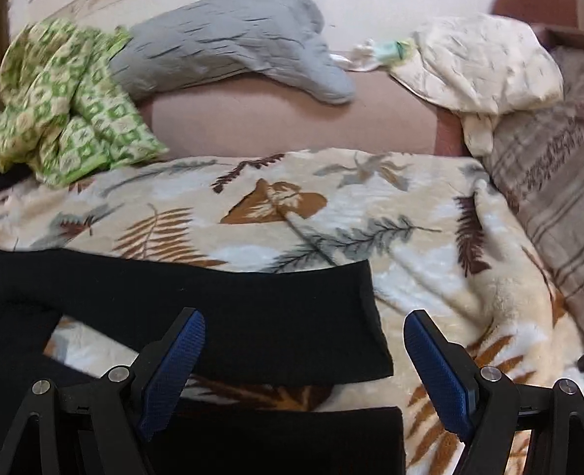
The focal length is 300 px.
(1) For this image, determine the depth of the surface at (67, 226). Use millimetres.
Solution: 384mm
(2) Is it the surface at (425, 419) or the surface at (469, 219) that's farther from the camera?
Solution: the surface at (469, 219)
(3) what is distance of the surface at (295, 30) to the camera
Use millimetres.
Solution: 479mm
